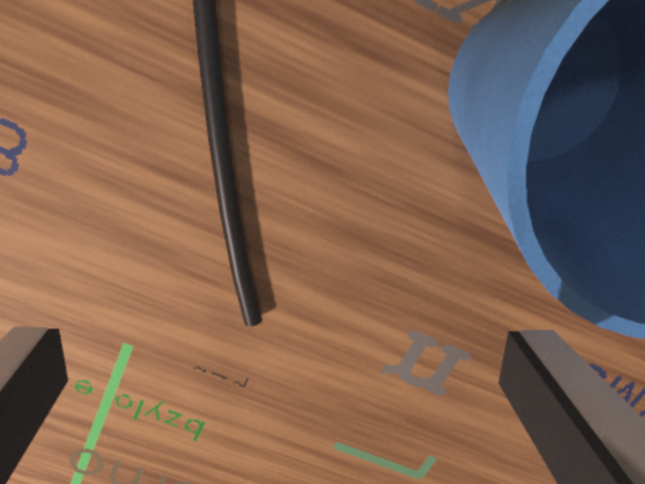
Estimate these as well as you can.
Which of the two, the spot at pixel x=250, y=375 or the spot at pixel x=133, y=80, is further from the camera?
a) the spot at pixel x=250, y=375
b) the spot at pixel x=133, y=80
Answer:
a)
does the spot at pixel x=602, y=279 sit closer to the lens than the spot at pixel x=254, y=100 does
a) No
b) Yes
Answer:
b)
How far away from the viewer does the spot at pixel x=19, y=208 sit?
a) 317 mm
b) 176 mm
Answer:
b)
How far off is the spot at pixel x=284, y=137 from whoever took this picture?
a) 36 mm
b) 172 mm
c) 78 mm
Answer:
b)
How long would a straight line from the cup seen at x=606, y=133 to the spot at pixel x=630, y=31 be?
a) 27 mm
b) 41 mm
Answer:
a)
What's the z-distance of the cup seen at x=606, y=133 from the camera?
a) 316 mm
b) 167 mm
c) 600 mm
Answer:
b)
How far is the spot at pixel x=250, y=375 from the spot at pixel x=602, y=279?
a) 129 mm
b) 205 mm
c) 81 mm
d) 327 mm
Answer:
a)
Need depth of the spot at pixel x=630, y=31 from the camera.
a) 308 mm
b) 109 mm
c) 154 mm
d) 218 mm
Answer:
c)
